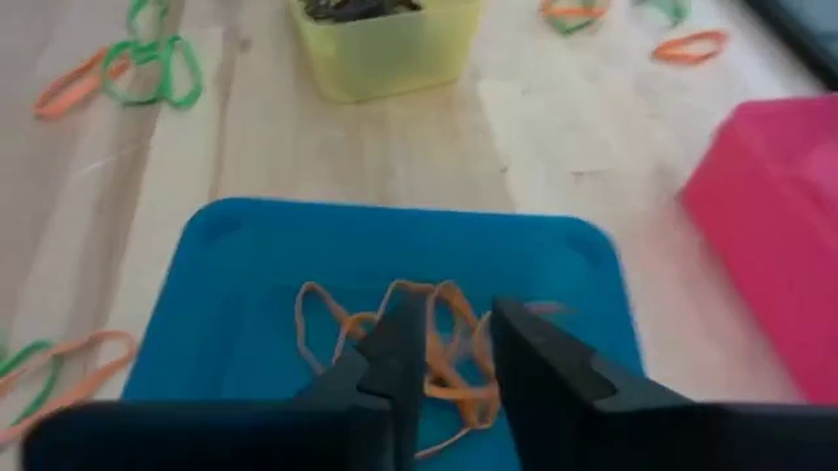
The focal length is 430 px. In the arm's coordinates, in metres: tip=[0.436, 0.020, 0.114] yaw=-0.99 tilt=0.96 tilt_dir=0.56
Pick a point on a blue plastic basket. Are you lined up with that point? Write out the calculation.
Blue plastic basket: pixel (259, 246)
Going straight down, the gripper lands at: (438, 410)
Error right in the image ≈ -0.088 m
Error up in the image ≈ 0.068 m
Image right, in the arm's axes = (cos(yaw), sin(yaw)) = (cos(-0.99), sin(-0.99)) = (0.549, -0.836)
Image up, in the arm's axes = (-sin(yaw), cos(yaw)) = (0.836, 0.549)
Move = error right × image right + error up × image up = -0.088 × (0.549, -0.836) + 0.068 × (0.836, 0.549) = (0.009, 0.111) m
Goal = tip + move = (0.436, 0.020) + (0.009, 0.111) = (0.445, 0.131) m
Distance to move = √(0.009² + 0.111²) = 0.111 m
Lined up (within 0.02 m)? 0.111 ≥ 0.02, so no
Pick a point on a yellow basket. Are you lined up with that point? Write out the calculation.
Yellow basket: pixel (390, 54)
Going straight down, the gripper lands at: (438, 410)
Error right in the image ≈ -0.030 m
Error up in the image ≈ 0.219 m
Image right, in the arm's axes = (cos(yaw), sin(yaw)) = (cos(-0.99), sin(-0.99)) = (0.549, -0.836)
Image up, in the arm's axes = (-sin(yaw), cos(yaw)) = (0.836, 0.549)
Move = error right × image right + error up × image up = -0.030 × (0.549, -0.836) + 0.219 × (0.836, 0.549) = (0.167, 0.145) m
Goal = tip + move = (0.436, 0.020) + (0.167, 0.145) = (0.603, 0.165) m
Distance to move = √(0.167² + 0.145²) = 0.221 m
Lined up (within 0.02 m)? 0.221 ≥ 0.02, so no
